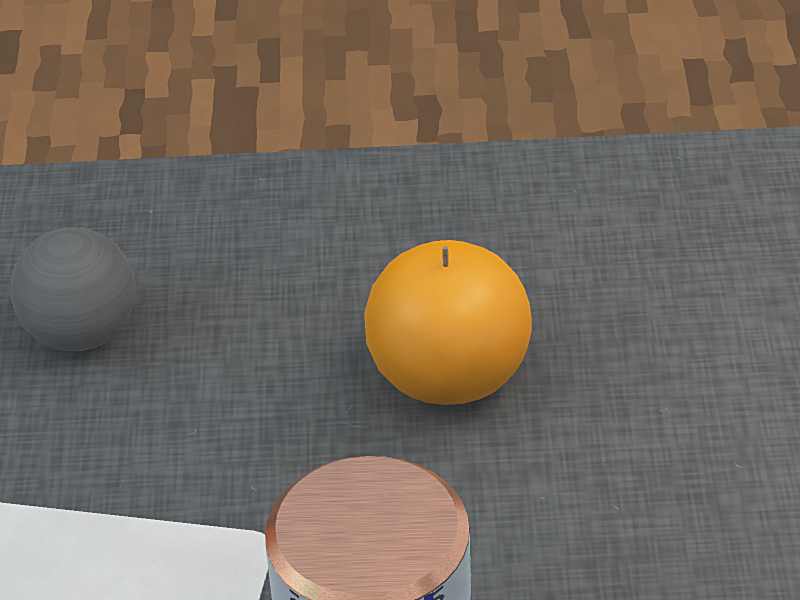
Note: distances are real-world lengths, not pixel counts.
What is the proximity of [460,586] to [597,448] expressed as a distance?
0.190 meters

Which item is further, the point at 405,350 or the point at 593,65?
the point at 593,65

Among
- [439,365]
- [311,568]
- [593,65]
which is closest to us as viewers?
[311,568]

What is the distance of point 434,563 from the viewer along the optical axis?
2.646 ft

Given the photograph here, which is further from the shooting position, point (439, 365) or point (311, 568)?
point (439, 365)

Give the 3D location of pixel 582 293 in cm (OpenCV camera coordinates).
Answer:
(8.6, -0.3, 106.8)

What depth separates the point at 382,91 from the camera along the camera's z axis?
266.3cm

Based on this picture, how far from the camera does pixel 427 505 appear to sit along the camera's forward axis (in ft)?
2.713

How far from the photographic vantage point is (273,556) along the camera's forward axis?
815 millimetres

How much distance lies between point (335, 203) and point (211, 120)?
1532mm

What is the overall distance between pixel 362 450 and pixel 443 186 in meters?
0.183

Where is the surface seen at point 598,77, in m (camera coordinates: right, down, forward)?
(0.232, -0.261, 2.667)

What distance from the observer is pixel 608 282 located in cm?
107.3

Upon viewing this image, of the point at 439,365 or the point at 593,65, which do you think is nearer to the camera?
the point at 439,365

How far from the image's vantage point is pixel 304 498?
0.832 m

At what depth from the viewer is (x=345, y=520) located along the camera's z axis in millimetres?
823

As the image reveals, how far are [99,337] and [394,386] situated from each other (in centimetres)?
13.5

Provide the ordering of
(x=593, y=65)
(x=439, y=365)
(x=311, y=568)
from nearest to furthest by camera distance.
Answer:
(x=311, y=568) → (x=439, y=365) → (x=593, y=65)

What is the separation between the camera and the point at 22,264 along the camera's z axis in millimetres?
1026

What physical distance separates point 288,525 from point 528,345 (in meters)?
0.250

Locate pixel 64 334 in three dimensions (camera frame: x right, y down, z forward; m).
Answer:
(-0.151, 0.015, 1.023)

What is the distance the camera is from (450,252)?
0.992 metres

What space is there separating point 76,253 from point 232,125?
1619 millimetres
